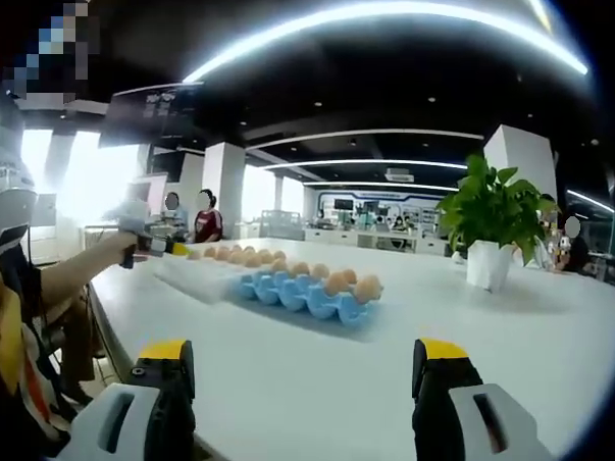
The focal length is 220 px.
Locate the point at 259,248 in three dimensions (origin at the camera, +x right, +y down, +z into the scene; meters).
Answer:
(-0.224, 0.083, 0.987)

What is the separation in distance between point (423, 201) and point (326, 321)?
5940 mm

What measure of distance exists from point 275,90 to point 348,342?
3129 mm

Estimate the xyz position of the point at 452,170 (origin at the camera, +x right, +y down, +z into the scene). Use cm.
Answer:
(386.6, -164.7, 465.7)

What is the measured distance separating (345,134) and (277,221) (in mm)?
2398

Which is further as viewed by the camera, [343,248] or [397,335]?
[343,248]

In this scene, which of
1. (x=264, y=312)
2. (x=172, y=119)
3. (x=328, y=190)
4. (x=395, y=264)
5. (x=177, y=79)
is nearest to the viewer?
(x=264, y=312)

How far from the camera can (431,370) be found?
0.066 m

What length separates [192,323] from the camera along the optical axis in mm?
243

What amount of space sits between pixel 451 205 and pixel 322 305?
0.450m

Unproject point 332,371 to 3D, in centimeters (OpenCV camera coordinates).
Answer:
(2.6, 13.9, 17.9)

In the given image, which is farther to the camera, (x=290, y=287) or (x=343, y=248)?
(x=343, y=248)

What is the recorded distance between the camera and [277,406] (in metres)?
0.127

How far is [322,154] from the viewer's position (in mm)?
5085

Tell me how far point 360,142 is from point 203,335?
456.9 cm

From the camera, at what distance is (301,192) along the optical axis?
18.380 feet

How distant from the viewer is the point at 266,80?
2.276 metres

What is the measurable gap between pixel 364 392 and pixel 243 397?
106mm

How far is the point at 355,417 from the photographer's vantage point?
0.378ft

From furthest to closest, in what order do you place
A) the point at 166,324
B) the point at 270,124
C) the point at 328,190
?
the point at 328,190 → the point at 270,124 → the point at 166,324

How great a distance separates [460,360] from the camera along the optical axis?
0.219 ft

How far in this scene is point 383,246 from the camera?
409.2 centimetres

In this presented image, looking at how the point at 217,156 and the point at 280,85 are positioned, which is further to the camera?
the point at 217,156
